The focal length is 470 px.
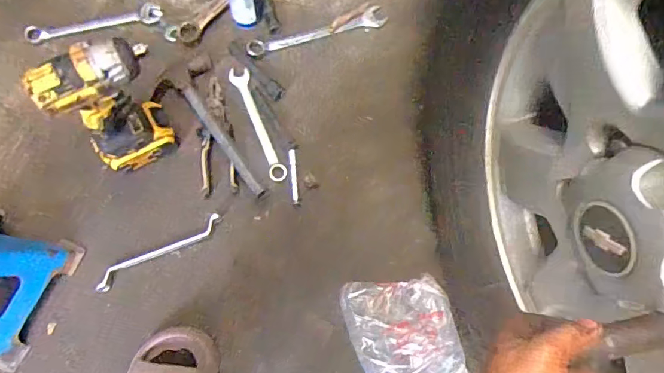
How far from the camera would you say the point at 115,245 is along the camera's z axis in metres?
0.720

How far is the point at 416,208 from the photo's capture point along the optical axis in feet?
2.459

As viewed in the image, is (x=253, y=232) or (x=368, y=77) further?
(x=368, y=77)

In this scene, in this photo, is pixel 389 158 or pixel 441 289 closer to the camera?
pixel 441 289

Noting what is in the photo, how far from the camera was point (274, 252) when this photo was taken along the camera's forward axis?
2.366 ft

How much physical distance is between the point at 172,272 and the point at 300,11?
0.506m

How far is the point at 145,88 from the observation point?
2.418 feet

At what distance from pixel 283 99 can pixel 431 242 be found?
341 millimetres

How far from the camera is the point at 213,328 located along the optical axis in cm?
67.0

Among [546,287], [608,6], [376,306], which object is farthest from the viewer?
[376,306]

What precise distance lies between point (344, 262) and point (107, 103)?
1.312 ft

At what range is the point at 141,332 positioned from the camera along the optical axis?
25.85 inches

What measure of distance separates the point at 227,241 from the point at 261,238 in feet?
0.171

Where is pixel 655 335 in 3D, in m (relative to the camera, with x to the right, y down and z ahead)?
(0.236, 0.109, 0.346)

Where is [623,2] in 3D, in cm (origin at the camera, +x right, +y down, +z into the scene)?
(21.2, -13.4, 36.4)

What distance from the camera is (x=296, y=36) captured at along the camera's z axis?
0.839m

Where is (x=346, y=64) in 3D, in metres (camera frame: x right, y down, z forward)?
(0.023, -0.209, 0.830)

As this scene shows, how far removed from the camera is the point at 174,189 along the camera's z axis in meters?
0.744

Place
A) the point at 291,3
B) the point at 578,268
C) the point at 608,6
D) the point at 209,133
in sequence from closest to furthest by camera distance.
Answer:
the point at 608,6, the point at 578,268, the point at 209,133, the point at 291,3

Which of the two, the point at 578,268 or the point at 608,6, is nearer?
the point at 608,6

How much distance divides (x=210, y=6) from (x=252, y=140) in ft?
0.913

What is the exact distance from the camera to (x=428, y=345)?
2.203ft

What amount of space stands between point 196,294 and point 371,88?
1.465 feet
